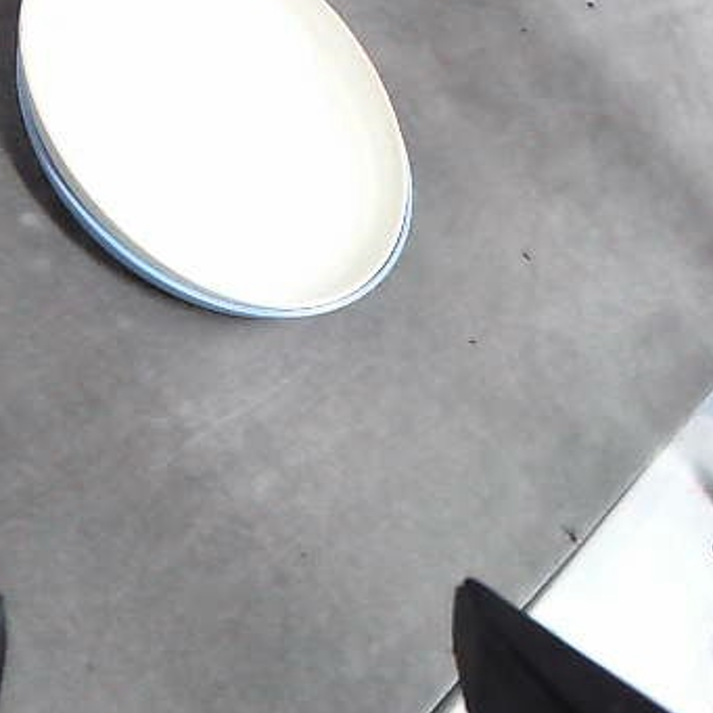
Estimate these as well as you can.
TCP aim correction toward the white plate seen at (210, 116) (mm; use signs: + is right and down) = (-12, -31)
end effector to the white plate seen at (210, 116) axial (mm) = 375
